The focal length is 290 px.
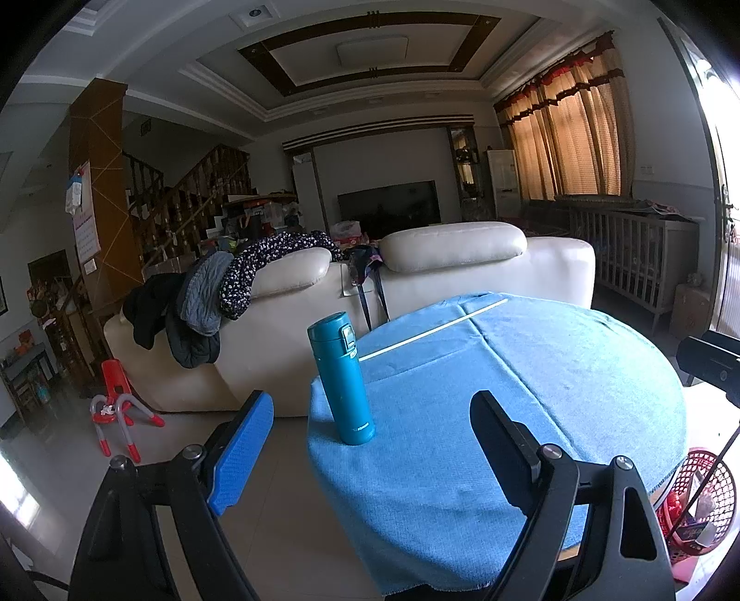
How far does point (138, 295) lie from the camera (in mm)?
936

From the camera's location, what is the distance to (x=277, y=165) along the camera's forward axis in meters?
4.085

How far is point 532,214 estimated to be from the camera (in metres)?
3.481

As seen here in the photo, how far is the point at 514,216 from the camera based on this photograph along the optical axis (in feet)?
12.962

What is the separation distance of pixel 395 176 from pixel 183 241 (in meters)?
3.364

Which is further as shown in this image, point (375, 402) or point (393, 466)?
point (375, 402)

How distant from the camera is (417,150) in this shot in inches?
160.24

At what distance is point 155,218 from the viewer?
207.2 cm

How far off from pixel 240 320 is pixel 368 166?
4101 mm

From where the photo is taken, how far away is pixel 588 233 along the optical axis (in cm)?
189.5

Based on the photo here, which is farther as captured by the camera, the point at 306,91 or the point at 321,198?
the point at 321,198

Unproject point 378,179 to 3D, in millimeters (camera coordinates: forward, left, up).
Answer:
(4264, -159, 2280)

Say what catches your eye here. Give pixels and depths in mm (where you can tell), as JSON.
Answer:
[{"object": "blue cloth", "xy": [532, 393], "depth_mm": 459}, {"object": "white leather sofa", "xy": [416, 286], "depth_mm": 933}, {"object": "long thin white stick", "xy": [433, 328], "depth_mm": 781}, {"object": "wooden crib", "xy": [634, 249]}, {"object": "red mesh waste basket", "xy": [703, 499]}, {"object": "teal flask", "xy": [342, 377], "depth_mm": 382}]

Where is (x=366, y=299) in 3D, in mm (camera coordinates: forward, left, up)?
(959, 5, 61)

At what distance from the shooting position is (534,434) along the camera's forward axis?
36.6cm

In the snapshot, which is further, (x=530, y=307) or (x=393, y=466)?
(x=530, y=307)

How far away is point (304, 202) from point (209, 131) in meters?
2.009

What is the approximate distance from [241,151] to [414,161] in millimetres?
2901
